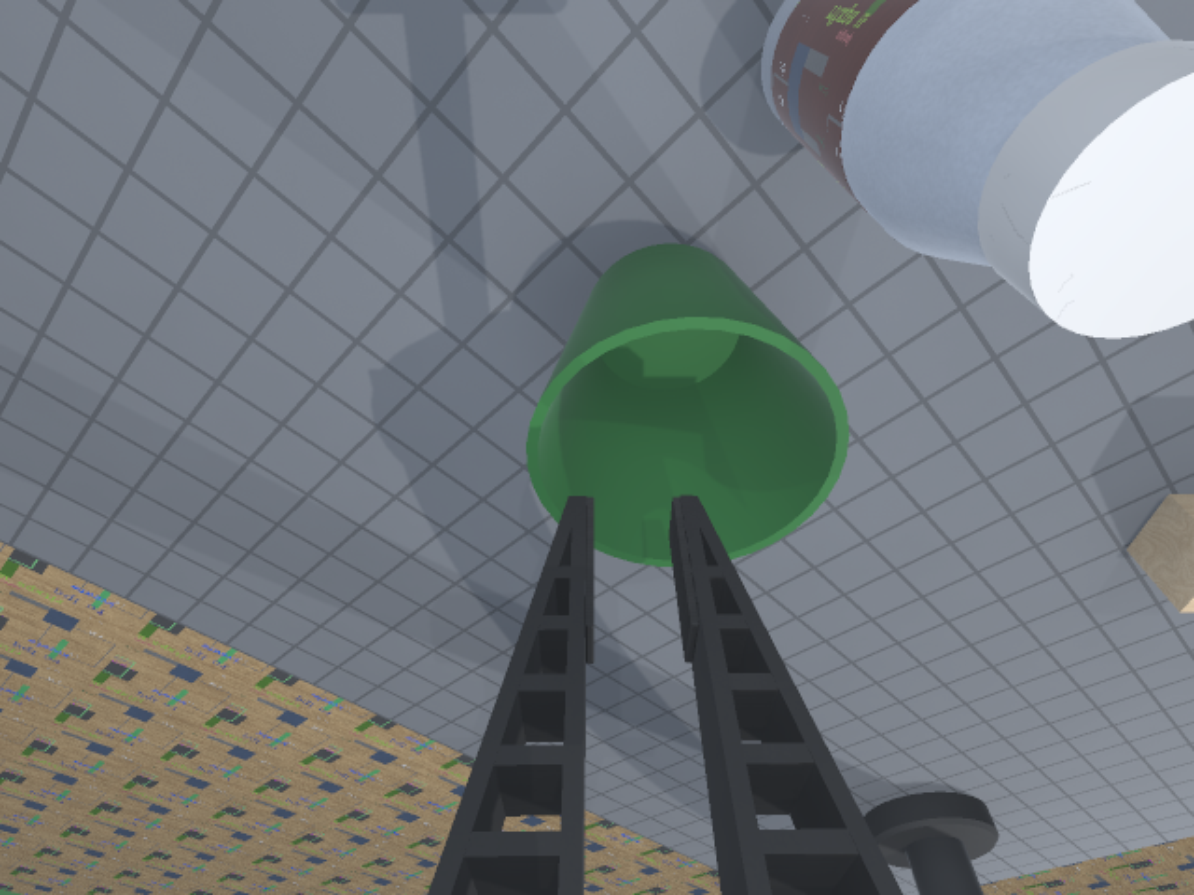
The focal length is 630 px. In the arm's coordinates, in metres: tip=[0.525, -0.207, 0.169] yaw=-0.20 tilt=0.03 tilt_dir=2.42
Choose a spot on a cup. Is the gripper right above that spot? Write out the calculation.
Cup: pixel (685, 411)
Going straight down, the gripper lands at: (626, 345)
Offset right in the picture ≈ 0.021 m
Offset up in the picture ≈ -0.019 m
Picture right, in the arm's axes = (cos(yaw), sin(yaw)) = (cos(-0.20), sin(-0.20)) = (0.980, -0.199)
Picture up, in the arm's axes = (-sin(yaw), cos(yaw)) = (0.199, 0.980)
Move = offset right × picture right + offset up × picture up = 0.021 × (0.980, -0.199) + (-0.019) × (0.199, 0.980) = (0.017, -0.023) m
Target = tip + move = (0.525, -0.207) + (0.017, -0.023) = (0.542, -0.230) m
Distance to move = √(0.017² + (-0.023)²) = 0.029 m
Lined up (within 0.02 m)? 0.029 ≥ 0.02, so no
